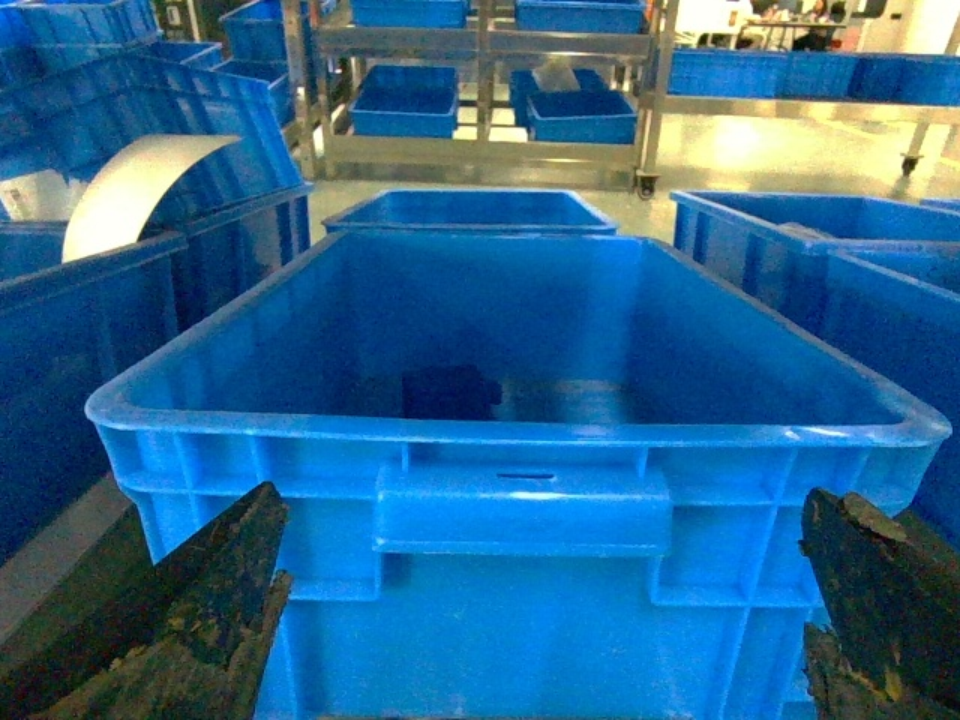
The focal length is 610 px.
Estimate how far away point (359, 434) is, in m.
0.197
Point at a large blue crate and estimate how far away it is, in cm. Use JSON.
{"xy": [591, 539], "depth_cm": 20.7}
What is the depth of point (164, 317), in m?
0.550
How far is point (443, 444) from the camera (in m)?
0.202
